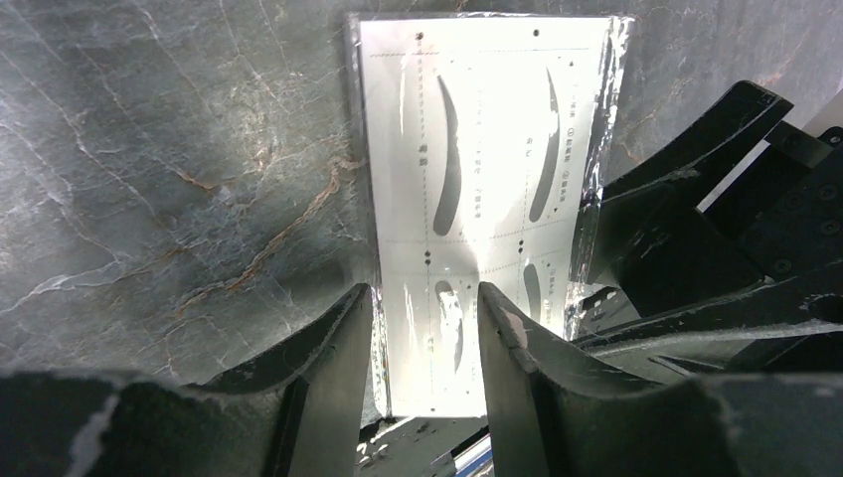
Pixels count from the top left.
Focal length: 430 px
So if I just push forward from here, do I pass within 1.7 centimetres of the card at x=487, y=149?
No.
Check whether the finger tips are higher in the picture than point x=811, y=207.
No.
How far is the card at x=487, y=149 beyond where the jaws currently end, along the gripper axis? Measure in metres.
0.031
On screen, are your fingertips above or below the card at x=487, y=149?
Below.
